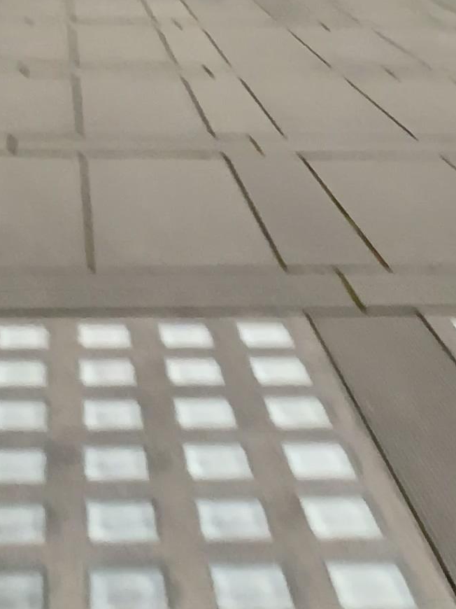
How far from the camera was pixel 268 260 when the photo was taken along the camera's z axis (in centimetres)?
430

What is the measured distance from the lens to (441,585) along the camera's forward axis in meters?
2.47

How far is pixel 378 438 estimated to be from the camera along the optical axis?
3.05m

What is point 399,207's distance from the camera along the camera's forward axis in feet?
16.0

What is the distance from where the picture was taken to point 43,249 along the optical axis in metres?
4.25

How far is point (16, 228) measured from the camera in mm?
4443

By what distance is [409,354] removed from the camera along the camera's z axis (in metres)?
3.58
